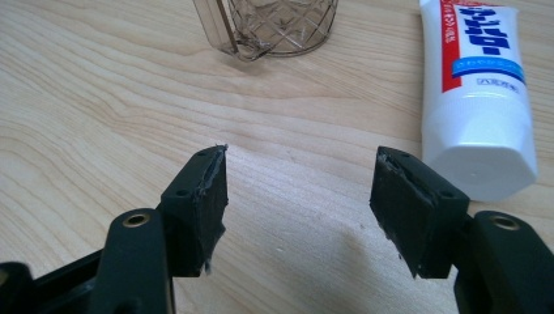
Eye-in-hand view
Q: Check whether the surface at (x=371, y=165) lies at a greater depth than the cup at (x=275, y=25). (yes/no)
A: no
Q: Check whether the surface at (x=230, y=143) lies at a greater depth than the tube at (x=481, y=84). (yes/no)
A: yes
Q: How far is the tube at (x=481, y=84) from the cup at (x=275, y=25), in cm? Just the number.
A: 11.4
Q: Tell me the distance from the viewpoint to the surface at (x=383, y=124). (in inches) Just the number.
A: 6.0
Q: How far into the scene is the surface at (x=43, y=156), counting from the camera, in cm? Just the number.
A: 15.5
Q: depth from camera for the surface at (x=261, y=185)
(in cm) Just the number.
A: 13.8
